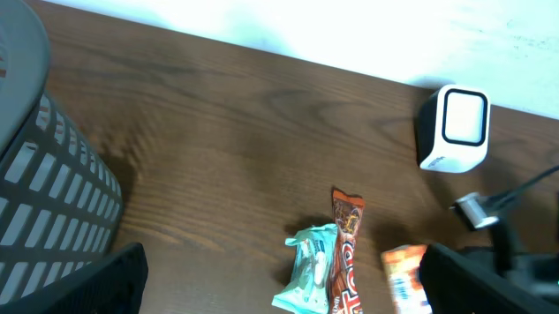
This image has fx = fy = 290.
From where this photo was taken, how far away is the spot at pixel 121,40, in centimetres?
50.1 centimetres

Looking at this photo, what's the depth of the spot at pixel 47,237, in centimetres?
22.4 centimetres

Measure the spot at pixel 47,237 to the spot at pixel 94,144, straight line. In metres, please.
0.239 metres

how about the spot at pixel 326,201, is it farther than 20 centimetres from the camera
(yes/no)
yes

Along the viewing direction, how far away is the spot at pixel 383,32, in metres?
0.443 metres

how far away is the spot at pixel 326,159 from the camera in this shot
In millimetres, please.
464 millimetres

